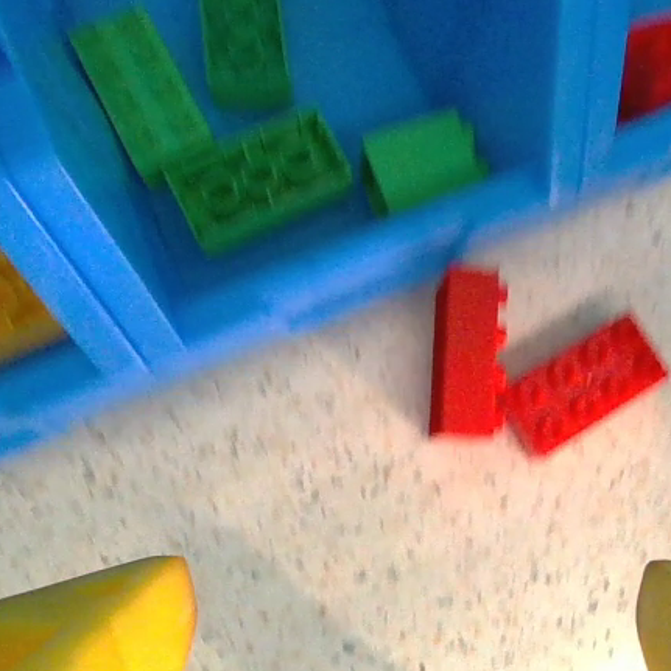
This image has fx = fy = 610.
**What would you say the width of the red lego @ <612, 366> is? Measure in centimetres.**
2.9

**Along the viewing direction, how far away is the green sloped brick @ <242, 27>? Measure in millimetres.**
237

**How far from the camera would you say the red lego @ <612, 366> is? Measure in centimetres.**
23.6

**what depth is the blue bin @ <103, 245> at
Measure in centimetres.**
15.1

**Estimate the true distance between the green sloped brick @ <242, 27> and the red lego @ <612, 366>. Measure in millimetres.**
197

